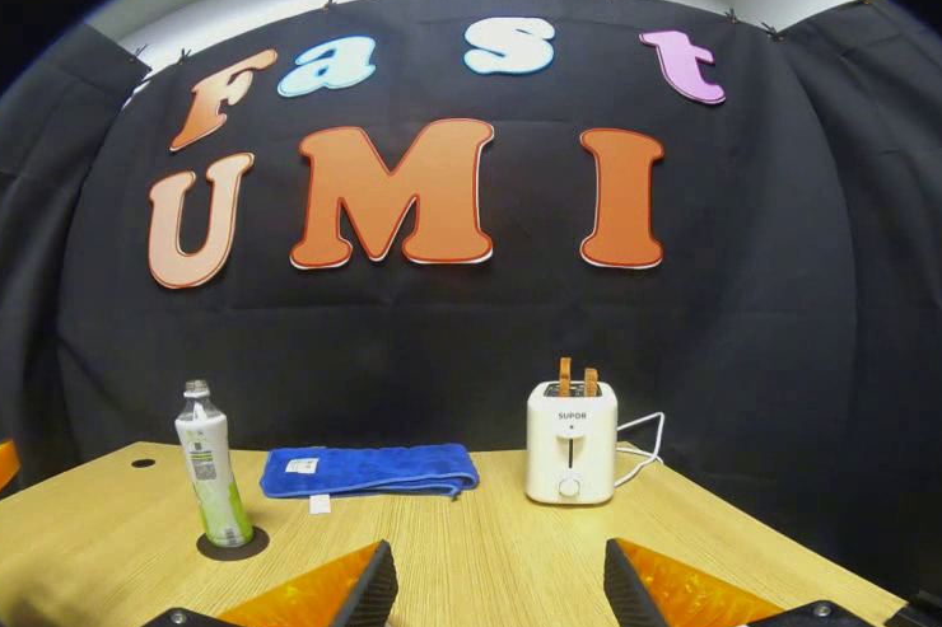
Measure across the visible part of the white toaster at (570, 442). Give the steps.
Physical size ≈ 12.7 cm
Edges: (527, 441), (616, 444)
Size in pixels = √((616 − 527)² + (444 − 441)²) = 89 px
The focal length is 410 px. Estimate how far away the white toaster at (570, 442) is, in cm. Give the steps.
Depth = focal length × physical size / size in pixels = 410 × 12.7 / 89 = 58.5 cm
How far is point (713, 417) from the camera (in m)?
0.785
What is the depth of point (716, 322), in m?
0.768
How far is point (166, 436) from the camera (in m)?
0.692
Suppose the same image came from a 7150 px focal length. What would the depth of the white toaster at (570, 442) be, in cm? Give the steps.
Depth = focal length × physical size / size in pixels = 7150 × 12.7 / 89 = 1020.3 cm
